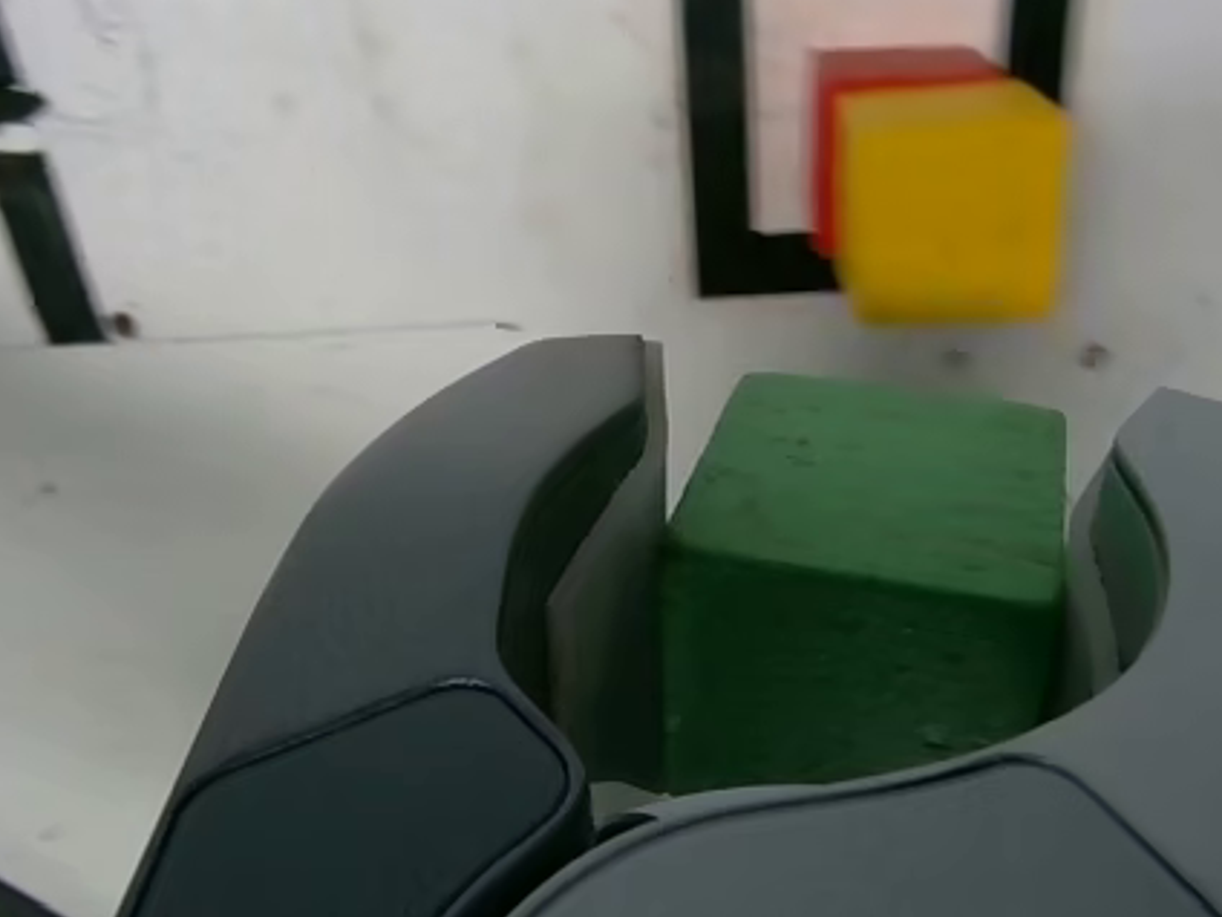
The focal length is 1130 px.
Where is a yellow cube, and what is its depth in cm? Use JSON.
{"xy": [952, 171], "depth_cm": 21.2}
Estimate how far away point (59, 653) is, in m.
0.385
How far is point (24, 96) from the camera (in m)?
0.294
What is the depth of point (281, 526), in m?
0.356
